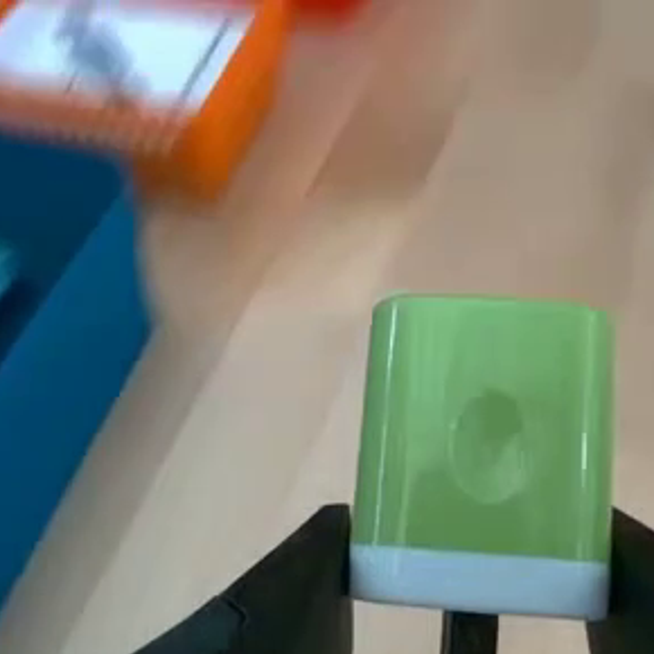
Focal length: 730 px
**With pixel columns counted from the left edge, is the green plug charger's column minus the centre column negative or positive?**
Positive.

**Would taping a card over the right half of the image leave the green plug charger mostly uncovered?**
No.

